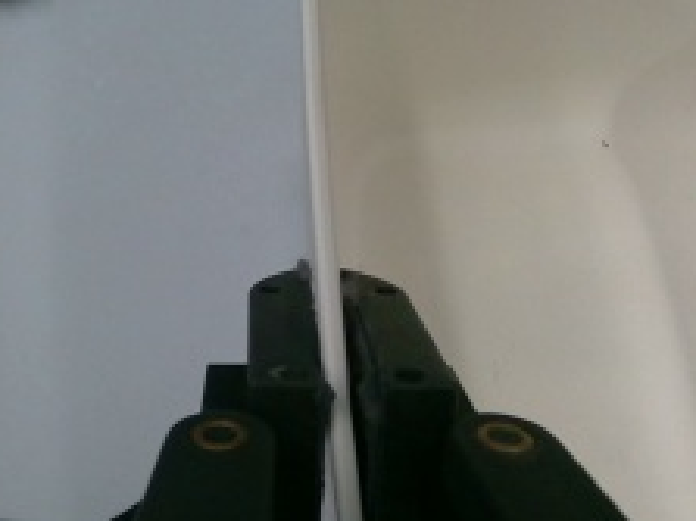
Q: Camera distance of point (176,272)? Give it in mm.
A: 224
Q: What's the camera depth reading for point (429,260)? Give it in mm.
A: 229
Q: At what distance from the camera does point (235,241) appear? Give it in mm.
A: 229
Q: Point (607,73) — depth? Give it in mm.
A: 240
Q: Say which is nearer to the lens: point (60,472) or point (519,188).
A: point (60,472)
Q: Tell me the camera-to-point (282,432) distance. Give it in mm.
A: 78
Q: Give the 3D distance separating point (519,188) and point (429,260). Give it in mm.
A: 41
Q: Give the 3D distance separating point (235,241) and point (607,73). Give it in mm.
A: 136
